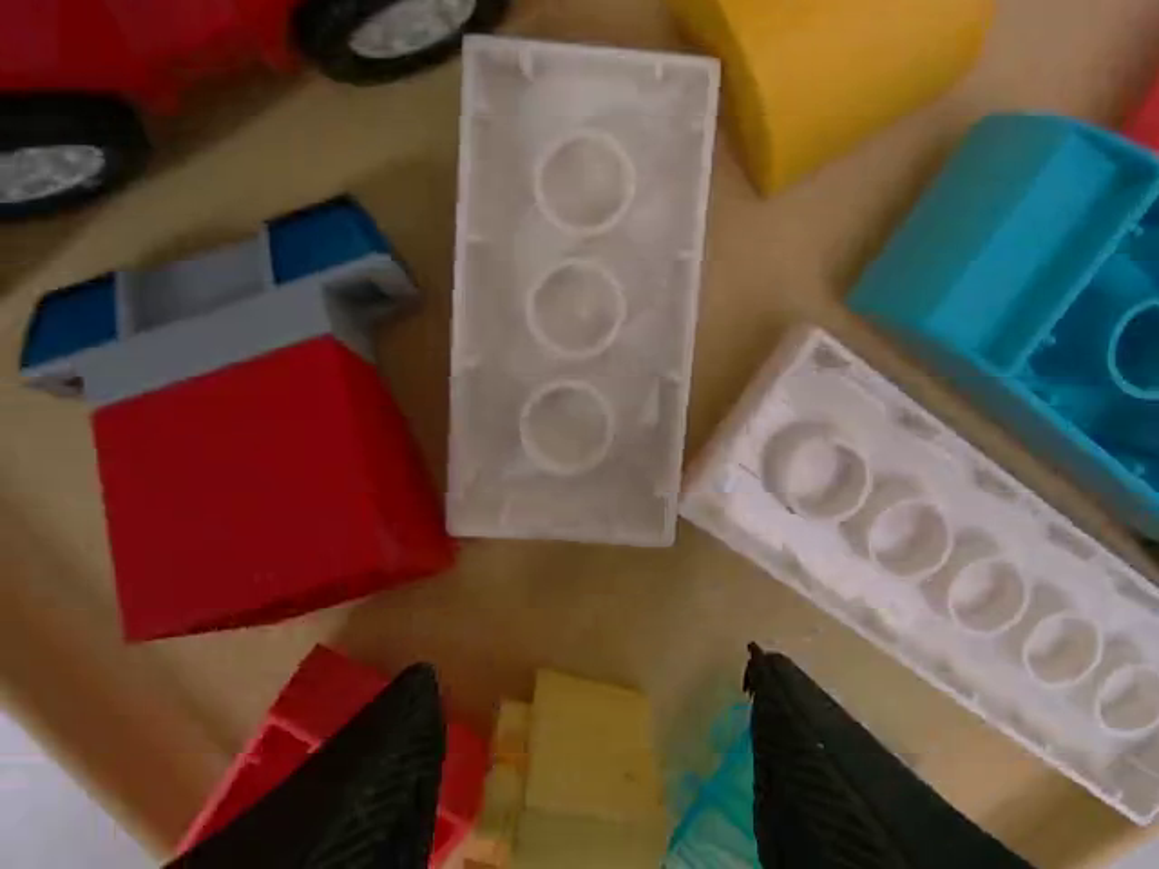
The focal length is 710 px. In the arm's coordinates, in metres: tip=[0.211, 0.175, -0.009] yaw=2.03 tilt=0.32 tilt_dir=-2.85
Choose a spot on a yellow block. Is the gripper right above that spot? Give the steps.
Yellow block: pixel (591, 746)
Where the gripper would land: (591, 632)
Offset right in the image ≈ 0.000 m
Offset up in the image ≈ -0.010 m
Image right, in the arm's axes = (cos(yaw), sin(yaw)) = (cos(2.03), sin(2.03)) = (-0.443, 0.896)
Image up, in the arm's axes = (-sin(yaw), cos(yaw)) = (-0.896, -0.443)
Move = offset right × image right + offset up × image up = 0.000 × (-0.443, 0.896) + (-0.010) × (-0.896, -0.443) = (0.009, 0.004) m
Target = tip + move = (0.211, 0.175) + (0.009, 0.004) = (0.220, 0.179) m
Distance to move = √(0.009² + 0.004²) = 0.010 m
Lined up (within 0.02 m)? 0.010 < 0.02, so yes
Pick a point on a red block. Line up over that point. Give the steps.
Red block: pixel (263, 480)
Where the gripper would land: (591, 632)
Offset right in the image ≈ -0.039 m
Offset up in the image ≈ 0.032 m
Image right, in the arm's axes = (cos(yaw), sin(yaw)) = (cos(2.03), sin(2.03)) = (-0.443, 0.896)
Image up, in the arm's axes = (-sin(yaw), cos(yaw)) = (-0.896, -0.443)
Move = offset right × image right + offset up × image up = -0.039 × (-0.443, 0.896) + 0.032 × (-0.896, -0.443) = (-0.011, -0.049) m
Target = tip + move = (0.211, 0.175) + (-0.011, -0.049) = (0.200, 0.126) m
Distance to move = √((-0.011)² + (-0.049)²) = 0.050 m
Lined up before moving (within 0.02 m)? 0.050 ≥ 0.02, so no
